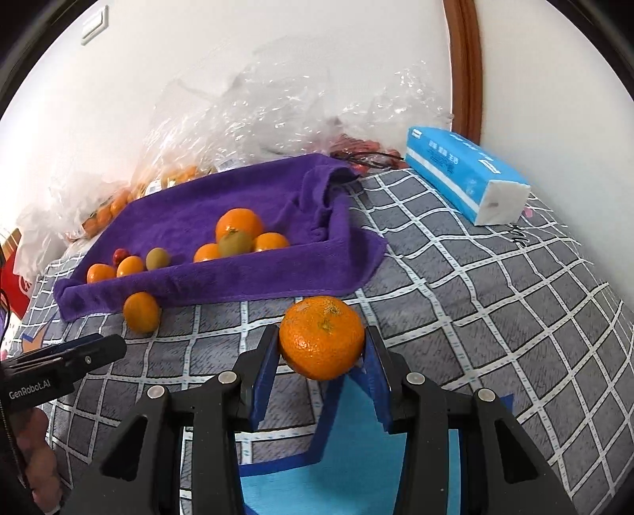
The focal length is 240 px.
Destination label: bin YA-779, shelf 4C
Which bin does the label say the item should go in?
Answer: YA-779
Am I right that the mandarin seen at column 322, row 338 is wider than 3.7 inches? Write 1 for yes and 0 for no.
Answer: 0
Is it the mandarin seen at column 322, row 338 or the purple towel seen at column 222, row 206 that's closer to the camera? Answer in a sentence.
Answer: From the camera's viewpoint, the closer of the mandarin seen at column 322, row 338 and the purple towel seen at column 222, row 206 is the mandarin.
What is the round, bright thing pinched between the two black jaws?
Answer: An orange or mandarin
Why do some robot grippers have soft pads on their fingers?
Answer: Soft pads improve grip and help avoid damaging delicate objects.
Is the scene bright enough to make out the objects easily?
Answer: Yes, the scene is well lit and the objects are easy to see.
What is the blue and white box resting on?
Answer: A grey checked cloth
